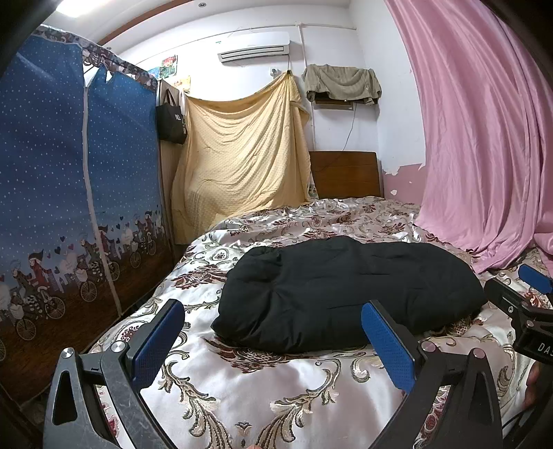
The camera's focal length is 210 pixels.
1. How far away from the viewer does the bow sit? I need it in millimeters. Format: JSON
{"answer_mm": null}
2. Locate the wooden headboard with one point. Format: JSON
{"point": [346, 174]}
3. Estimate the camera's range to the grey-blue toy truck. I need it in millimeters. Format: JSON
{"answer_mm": null}
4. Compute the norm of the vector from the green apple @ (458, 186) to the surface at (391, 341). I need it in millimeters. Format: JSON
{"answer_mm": null}
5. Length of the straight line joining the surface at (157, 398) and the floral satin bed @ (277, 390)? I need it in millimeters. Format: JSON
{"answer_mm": 121}
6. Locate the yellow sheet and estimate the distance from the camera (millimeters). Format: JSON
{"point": [242, 155], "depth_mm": 1659}
